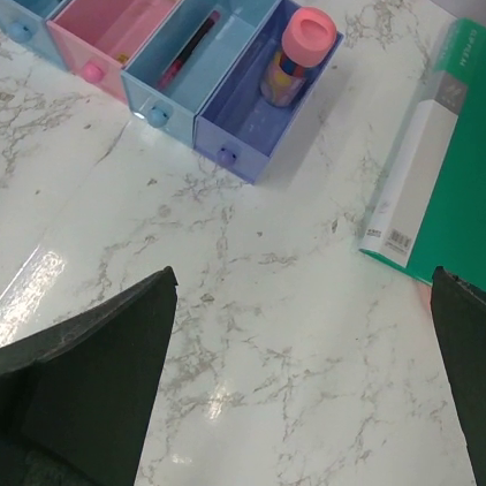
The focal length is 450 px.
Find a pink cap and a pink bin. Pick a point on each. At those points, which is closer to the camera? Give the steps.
Pink cap: pixel (311, 32), depth: about 37.9 cm
Pink bin: pixel (116, 13), depth: about 46.9 cm
Comparison: 37.9 < 46.9
Closer to the camera: pink cap
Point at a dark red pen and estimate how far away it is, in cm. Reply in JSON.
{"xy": [185, 53], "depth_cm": 47.9}
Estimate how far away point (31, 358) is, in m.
0.079
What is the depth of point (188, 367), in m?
0.415
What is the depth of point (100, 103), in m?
0.454
